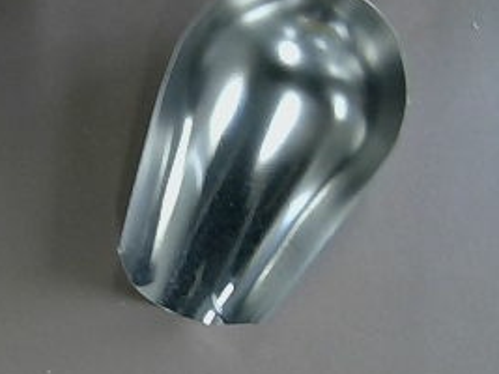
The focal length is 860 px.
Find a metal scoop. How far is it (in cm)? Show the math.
Location: (281, 105)
Endpoints: (193, 26), (404, 96)
Size in the image = √((404 - 193)² + (96 - 26)²) = 222 px
Physical size ≈ 8.9 cm
Depth = focal length × physical size / size in the image = 860 × 8.9 / 222 = 34.5 cm
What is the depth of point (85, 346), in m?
0.376
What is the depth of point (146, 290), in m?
0.366
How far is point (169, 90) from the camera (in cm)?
34.3
